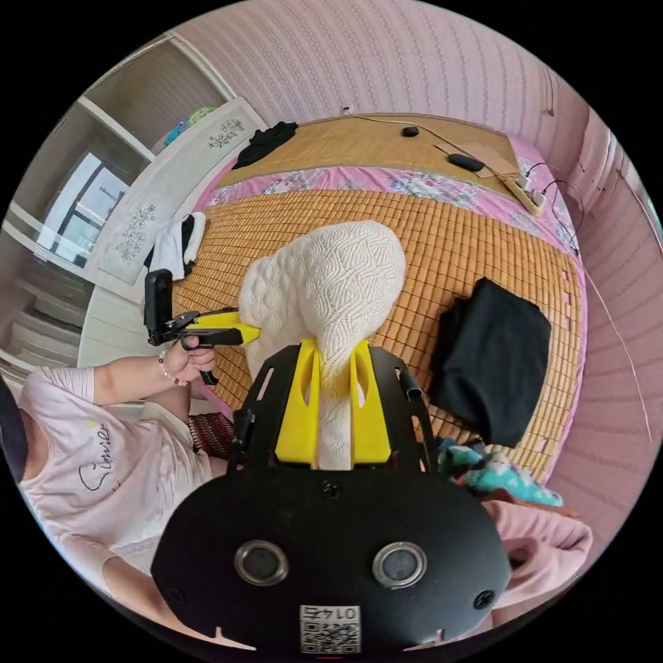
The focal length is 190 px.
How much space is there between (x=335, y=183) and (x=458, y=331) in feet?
2.519

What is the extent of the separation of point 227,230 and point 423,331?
1.004 metres

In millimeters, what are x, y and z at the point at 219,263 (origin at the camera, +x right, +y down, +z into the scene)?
(-511, -334, 759)

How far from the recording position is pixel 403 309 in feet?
1.571

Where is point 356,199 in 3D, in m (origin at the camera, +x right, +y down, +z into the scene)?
(0.090, -0.522, 0.625)

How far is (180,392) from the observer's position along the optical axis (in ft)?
2.284

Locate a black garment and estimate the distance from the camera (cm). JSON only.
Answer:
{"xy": [491, 359], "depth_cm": 33.4}

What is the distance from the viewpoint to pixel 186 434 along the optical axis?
0.580m

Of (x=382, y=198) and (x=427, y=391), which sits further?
(x=382, y=198)

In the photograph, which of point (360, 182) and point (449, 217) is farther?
point (360, 182)

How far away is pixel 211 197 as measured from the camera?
1.073m

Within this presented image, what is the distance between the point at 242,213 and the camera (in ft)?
2.710

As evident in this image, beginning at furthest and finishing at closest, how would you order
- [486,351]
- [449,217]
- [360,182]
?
[360,182], [449,217], [486,351]

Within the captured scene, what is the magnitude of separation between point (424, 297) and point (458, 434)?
1.148ft

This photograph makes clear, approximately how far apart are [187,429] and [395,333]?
0.841 meters

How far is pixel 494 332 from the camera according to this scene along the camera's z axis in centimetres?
34.5

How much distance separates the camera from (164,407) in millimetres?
582

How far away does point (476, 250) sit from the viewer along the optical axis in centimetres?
45.0
